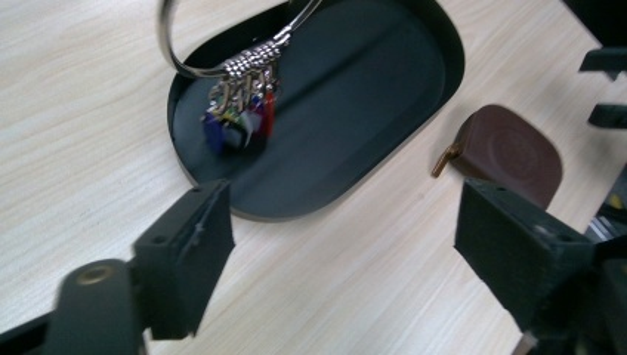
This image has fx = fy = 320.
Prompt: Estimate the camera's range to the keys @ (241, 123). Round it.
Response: It's 0.22 m away.

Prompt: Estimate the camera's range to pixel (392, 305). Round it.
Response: It's 0.25 m away.

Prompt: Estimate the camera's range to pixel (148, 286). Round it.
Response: It's 0.06 m away.

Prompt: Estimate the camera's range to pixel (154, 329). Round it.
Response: It's 0.07 m away.

